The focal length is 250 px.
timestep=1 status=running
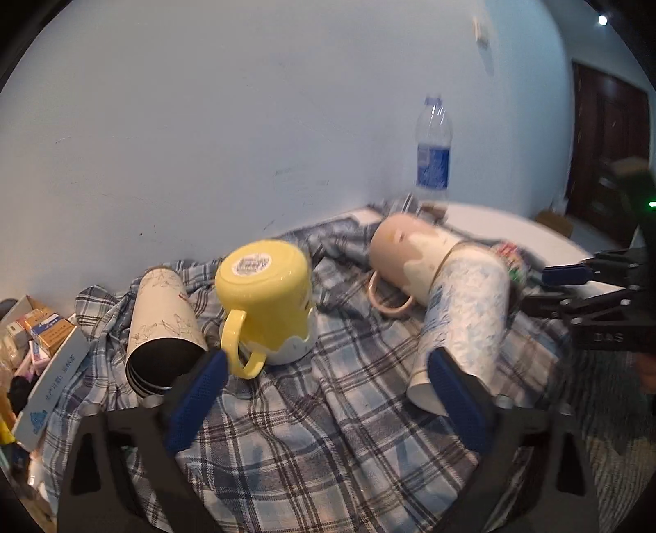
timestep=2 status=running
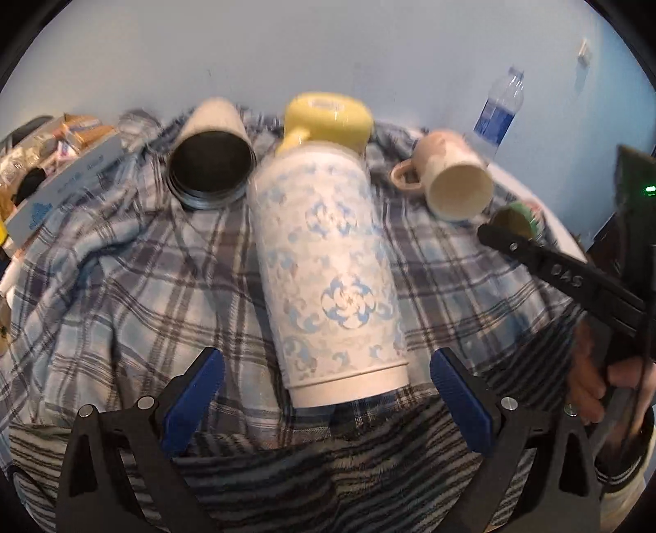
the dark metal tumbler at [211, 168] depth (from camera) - 214 mm.
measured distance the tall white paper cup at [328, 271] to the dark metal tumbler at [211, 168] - 187 mm.
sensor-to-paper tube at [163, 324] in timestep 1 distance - 170 mm.
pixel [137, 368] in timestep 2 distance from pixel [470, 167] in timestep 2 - 324 mm.
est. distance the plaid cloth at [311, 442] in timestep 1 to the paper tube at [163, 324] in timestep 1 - 146 mm.
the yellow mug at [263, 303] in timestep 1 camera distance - 183 mm.
